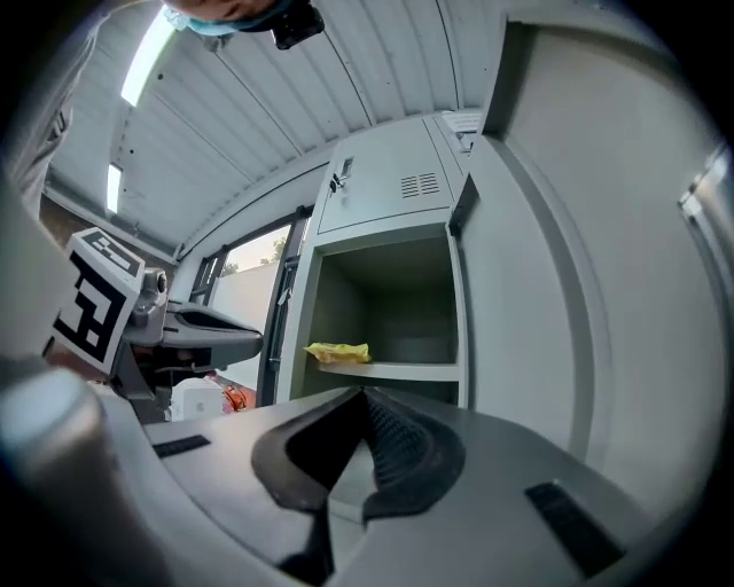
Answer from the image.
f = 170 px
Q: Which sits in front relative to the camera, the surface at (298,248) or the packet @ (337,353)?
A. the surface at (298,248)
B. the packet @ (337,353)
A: B.
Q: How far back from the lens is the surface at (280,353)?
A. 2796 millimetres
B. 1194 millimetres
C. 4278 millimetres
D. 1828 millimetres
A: B.
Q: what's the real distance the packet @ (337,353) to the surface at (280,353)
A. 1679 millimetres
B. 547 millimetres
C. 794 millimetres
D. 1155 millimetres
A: D.
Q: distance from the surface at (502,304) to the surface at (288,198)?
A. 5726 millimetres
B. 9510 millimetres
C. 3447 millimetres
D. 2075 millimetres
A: D.
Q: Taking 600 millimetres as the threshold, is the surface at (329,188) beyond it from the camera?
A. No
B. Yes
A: A.
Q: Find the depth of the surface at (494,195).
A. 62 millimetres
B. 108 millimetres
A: B.
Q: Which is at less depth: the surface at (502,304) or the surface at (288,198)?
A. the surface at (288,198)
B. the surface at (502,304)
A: B.
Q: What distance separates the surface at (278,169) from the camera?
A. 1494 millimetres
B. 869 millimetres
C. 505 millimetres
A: A.
